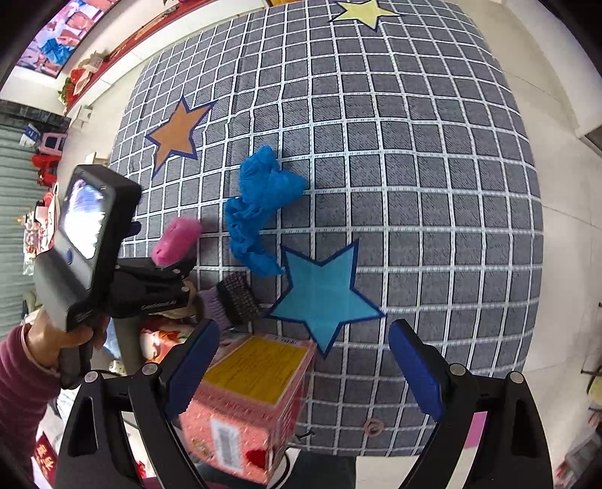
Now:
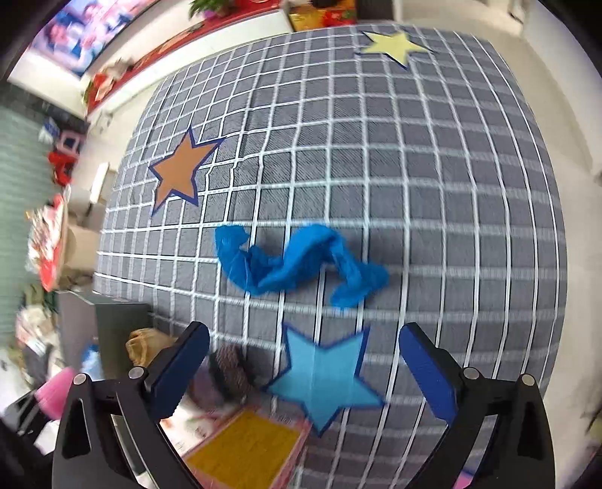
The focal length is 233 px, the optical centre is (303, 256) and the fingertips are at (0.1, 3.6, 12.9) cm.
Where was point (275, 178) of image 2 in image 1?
[266, 126]
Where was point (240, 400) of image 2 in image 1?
[247, 327]
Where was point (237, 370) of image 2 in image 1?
[243, 293]
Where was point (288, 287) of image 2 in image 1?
[283, 214]
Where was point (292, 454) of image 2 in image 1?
[300, 367]
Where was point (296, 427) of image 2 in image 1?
[302, 346]
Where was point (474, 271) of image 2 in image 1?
[446, 188]
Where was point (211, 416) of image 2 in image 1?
[222, 343]
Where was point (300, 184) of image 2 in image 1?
[287, 129]
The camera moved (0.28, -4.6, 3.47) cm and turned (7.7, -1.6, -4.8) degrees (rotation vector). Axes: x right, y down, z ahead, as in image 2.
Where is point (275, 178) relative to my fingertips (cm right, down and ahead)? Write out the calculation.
In image 1: (266, 126)
Lens distortion: too large to triangulate
Depth ~ 24.8 cm
Right of the camera ~ -3.1 cm
Down from the camera ~ -8.8 cm
From the fingertips = (right, down, depth) - fingertips = (-3.1, -8.8, 24.8) - (0.1, 3.6, 12.9) = (-3.2, -12.4, 11.9) cm
Is that point where the fingertips would close? no
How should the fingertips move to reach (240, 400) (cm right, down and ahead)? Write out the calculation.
In image 1: (247, 327)
Lens distortion: too large to triangulate
Depth ~ 22.4 cm
Right of the camera ~ -7.3 cm
Down from the camera ~ 16.6 cm
From the fingertips = (right, down, depth) - fingertips = (-7.3, 16.6, 22.4) - (0.1, 3.6, 12.9) = (-7.4, 13.0, 9.5) cm
Is that point where the fingertips would close? no
